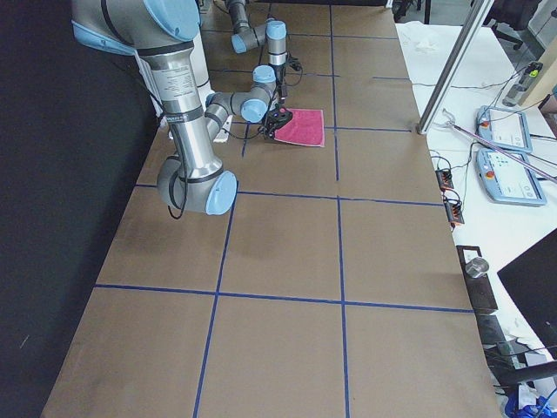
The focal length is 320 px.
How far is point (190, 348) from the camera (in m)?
0.930
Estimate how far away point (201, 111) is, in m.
0.731
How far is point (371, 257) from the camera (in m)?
1.092
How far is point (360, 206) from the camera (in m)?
1.216
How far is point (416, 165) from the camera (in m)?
1.332
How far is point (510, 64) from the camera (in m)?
1.944
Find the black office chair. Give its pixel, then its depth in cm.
(512, 16), 299.1 cm
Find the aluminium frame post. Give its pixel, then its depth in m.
(479, 14), 1.015 m
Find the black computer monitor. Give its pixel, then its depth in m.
(532, 277), 0.879 m
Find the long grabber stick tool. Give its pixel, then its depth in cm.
(452, 122), 162.1 cm
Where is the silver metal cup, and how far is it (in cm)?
(478, 266), 108.7 cm
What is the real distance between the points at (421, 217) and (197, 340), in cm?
87.8
